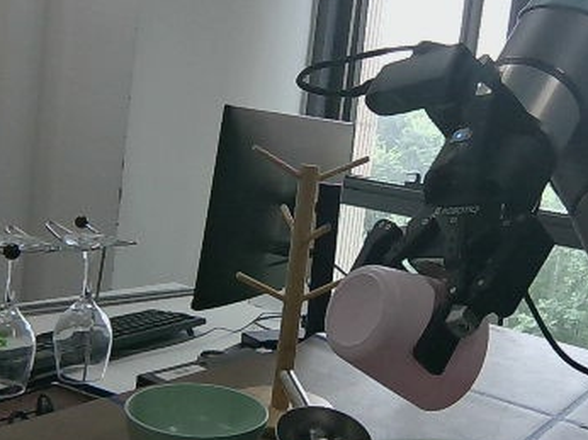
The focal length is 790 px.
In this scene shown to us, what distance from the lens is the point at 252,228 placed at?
1276mm

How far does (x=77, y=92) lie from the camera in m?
2.58

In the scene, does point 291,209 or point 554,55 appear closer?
point 554,55

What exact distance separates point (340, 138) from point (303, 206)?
2.266ft

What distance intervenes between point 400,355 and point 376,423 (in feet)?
1.74

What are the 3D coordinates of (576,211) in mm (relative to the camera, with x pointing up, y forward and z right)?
(6, 567, 208)

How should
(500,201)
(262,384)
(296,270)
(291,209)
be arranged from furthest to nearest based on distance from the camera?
(291,209) > (262,384) > (296,270) > (500,201)

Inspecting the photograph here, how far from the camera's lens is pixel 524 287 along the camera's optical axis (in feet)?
1.43

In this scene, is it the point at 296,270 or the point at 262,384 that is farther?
the point at 262,384

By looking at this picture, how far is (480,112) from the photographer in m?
0.48

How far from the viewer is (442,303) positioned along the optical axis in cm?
43.3

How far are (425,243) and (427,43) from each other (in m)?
0.12

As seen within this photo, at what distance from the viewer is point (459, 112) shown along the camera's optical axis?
49.0cm

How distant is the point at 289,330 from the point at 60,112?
6.354 ft

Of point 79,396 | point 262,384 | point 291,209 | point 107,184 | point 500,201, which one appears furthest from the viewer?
point 107,184

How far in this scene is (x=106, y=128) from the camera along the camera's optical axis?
8.266 feet

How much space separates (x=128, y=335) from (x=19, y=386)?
34.2 cm

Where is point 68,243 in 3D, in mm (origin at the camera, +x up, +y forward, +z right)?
(-31, 1062, -292)

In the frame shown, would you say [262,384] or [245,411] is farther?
[262,384]

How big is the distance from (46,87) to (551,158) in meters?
2.40

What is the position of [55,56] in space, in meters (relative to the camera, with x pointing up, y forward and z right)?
(0.524, 2.619, -0.762)

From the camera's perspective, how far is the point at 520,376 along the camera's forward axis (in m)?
1.18

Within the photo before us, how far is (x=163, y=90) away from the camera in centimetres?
259.0
